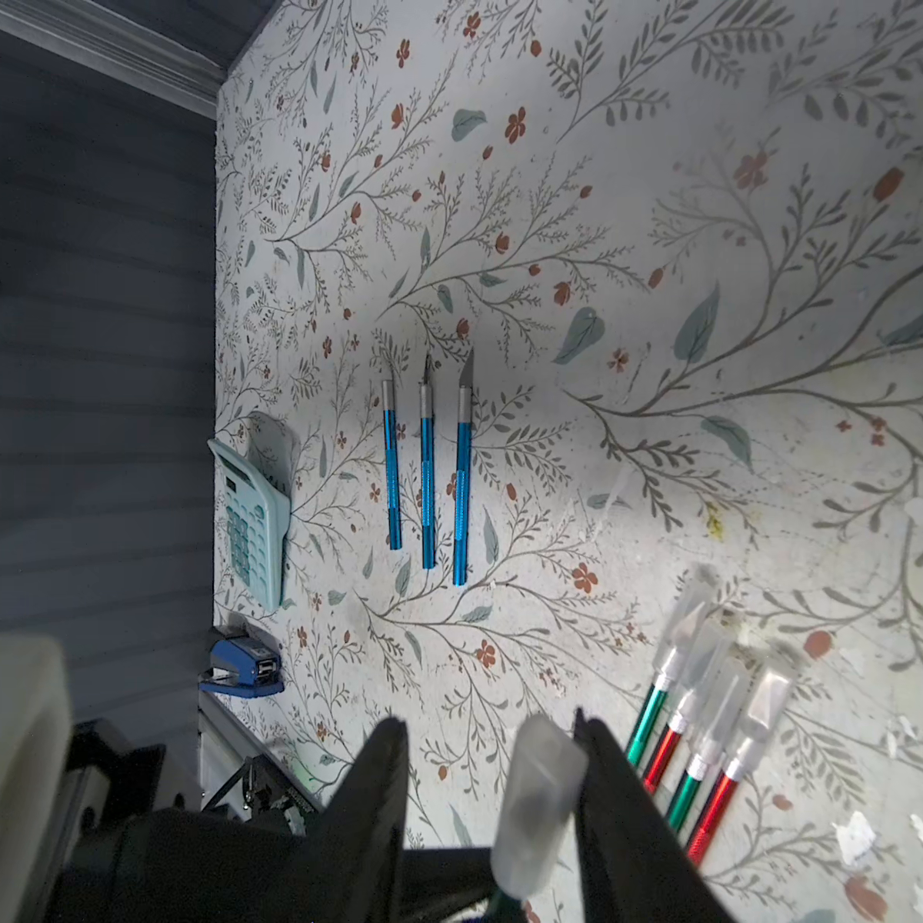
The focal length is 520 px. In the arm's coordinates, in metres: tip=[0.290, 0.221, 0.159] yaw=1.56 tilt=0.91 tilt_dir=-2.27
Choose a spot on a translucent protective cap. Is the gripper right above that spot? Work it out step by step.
Translucent protective cap: pixel (546, 767)
Where the gripper would land: (769, 610)
Gap right in the picture ≈ 0.014 m, after correcting for the viewing angle (in raw pixels, the point is left of the landing spot)
Gap up in the picture ≈ 0.002 m
Picture right, in the arm's axes = (cos(yaw), sin(yaw)) = (cos(1.56), sin(1.56)) = (0.011, 1.000)
Picture up, in the arm's axes = (-sin(yaw), cos(yaw)) = (-1.000, 0.011)
Move = gap right × picture right + gap up × picture up = 0.014 × (0.011, 1.000) + 0.002 × (-1.000, 0.011) = (-0.002, 0.014) m
Goal = tip + move = (0.290, 0.221) + (-0.002, 0.014) = (0.288, 0.235) m
Length of the move = √((-0.002)² + 0.014²) = 0.014 m
Lined up (within 0.02 m)? 0.014 < 0.02, so yes
